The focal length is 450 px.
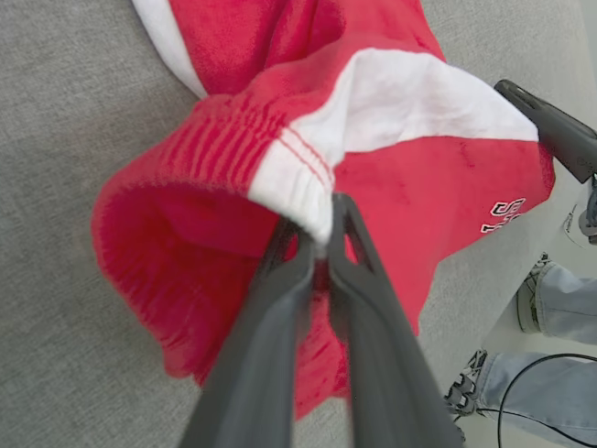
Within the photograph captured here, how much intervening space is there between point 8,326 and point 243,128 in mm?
95

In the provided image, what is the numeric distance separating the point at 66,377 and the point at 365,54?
137 mm

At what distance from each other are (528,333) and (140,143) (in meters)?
1.163

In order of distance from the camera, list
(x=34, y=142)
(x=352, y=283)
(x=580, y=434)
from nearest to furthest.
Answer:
1. (x=352, y=283)
2. (x=34, y=142)
3. (x=580, y=434)

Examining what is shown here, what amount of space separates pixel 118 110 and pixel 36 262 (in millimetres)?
54

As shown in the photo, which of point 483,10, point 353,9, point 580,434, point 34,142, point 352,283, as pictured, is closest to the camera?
point 352,283

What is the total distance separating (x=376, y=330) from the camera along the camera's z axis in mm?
72

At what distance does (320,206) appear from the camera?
9.1 centimetres

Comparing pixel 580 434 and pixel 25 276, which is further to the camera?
pixel 580 434

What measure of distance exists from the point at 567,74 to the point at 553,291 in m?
0.714

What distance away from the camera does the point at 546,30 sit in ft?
1.288

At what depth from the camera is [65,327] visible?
14.0 centimetres

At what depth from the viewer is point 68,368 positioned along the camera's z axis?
0.462ft

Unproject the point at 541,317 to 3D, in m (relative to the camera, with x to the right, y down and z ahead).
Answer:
(0.553, 0.211, 1.019)

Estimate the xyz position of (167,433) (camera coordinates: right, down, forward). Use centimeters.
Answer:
(-4.6, 7.4, 16.4)

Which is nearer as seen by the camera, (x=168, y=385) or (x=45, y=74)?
(x=45, y=74)

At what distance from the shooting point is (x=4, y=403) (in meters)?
0.130

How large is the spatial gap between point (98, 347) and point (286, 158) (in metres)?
0.098

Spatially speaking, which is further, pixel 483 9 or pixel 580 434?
pixel 580 434

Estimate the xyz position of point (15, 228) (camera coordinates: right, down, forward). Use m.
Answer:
(-0.082, 0.001, 0.130)

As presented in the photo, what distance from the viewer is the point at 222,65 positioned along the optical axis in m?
0.156

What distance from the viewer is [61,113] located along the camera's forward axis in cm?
13.6

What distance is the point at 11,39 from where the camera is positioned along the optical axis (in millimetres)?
127
